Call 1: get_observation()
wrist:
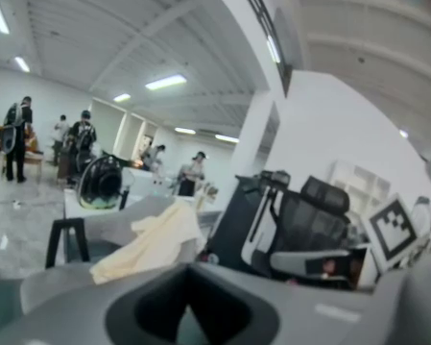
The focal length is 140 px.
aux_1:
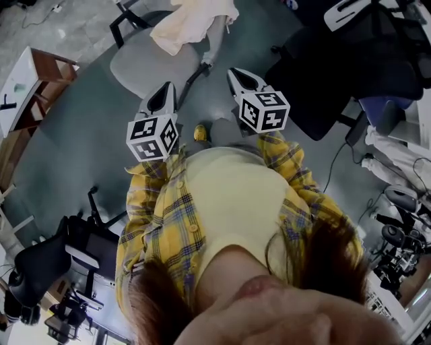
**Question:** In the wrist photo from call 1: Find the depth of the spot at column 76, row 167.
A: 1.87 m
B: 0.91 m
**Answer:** A

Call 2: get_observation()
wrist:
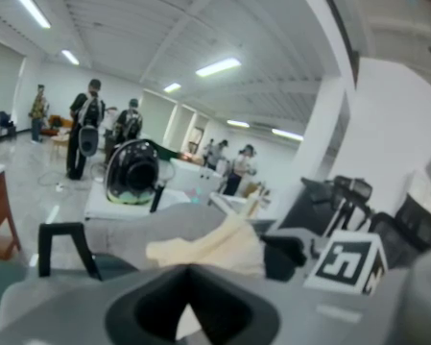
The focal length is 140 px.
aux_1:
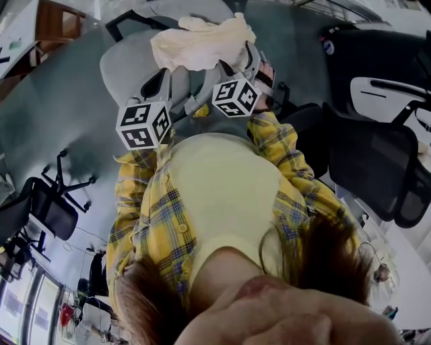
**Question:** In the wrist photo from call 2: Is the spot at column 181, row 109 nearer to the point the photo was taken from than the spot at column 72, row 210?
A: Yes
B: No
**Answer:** B

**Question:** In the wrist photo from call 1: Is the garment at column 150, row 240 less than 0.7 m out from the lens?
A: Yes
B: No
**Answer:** A

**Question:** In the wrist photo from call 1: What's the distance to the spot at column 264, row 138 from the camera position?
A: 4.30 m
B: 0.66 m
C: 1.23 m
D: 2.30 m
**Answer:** A

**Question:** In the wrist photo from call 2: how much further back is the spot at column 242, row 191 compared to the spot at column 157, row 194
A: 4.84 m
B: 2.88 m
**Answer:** A

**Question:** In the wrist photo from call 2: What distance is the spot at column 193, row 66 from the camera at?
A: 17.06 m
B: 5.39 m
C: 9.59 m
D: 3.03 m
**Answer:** D

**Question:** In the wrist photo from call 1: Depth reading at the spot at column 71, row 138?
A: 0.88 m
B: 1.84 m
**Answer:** B

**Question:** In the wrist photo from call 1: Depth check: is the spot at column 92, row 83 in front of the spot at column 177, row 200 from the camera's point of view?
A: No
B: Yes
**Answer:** A

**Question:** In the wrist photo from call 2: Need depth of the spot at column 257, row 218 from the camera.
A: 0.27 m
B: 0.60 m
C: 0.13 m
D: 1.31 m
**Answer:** D

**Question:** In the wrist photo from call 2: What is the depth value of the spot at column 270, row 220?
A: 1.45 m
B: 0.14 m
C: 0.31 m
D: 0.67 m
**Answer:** A

